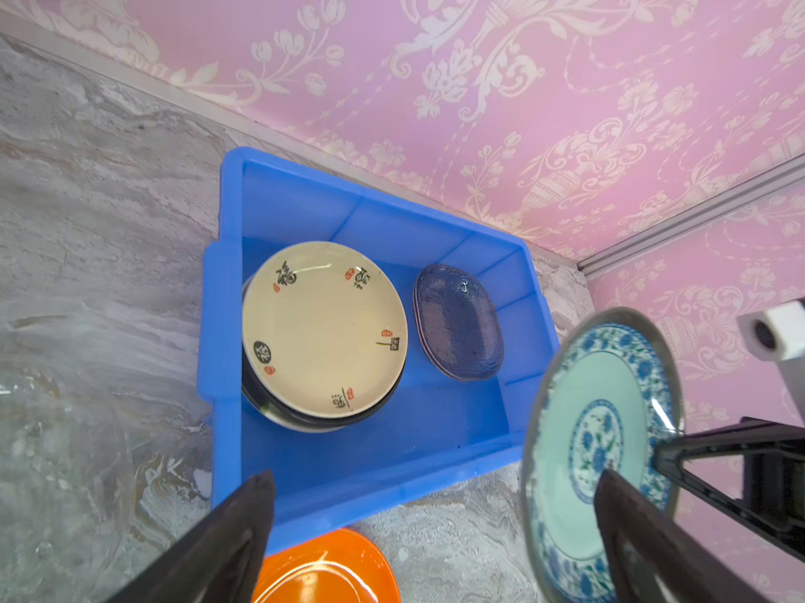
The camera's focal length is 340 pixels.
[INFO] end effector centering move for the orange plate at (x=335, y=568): Left: 7.6 centimeters / down: 21.2 centimeters
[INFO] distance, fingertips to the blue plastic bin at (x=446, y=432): 30.4 centimeters
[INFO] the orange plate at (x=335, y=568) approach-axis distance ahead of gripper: 8.8 centimeters
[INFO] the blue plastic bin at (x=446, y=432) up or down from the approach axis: Down
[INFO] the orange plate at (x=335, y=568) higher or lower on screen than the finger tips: Lower
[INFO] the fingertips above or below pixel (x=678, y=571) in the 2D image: Above
